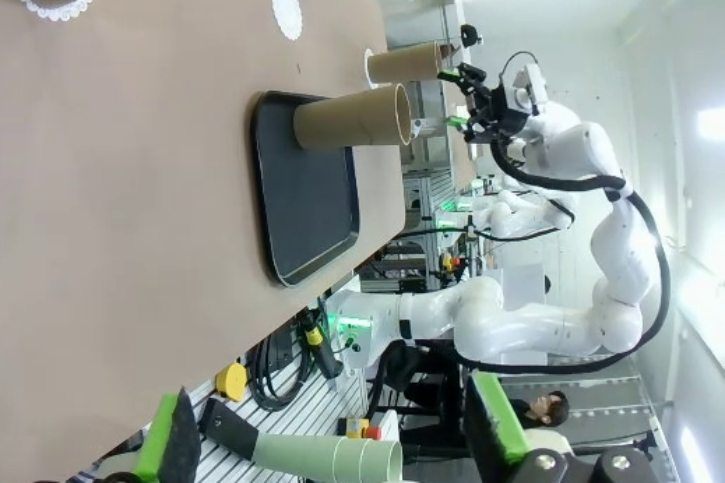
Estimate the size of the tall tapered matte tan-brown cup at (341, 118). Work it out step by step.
Actual size ≈ 16.8 cm
Endpoints: (293, 121), (409, 114)
Size in the image = √((409 − 293)² + (121 − 114)²) = 116 px
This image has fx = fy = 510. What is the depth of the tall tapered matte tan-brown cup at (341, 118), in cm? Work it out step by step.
Distance from the camera = focal length × actual size / size in the image = 510 × 16.8 / 116 = 73.9 cm
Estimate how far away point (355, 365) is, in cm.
120.7
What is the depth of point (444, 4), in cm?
389.5
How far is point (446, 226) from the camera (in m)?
2.645
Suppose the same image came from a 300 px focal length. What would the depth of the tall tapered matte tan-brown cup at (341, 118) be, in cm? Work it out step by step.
Distance from the camera = focal length × actual size / size in the image = 300 × 16.8 / 116 = 43.4 cm
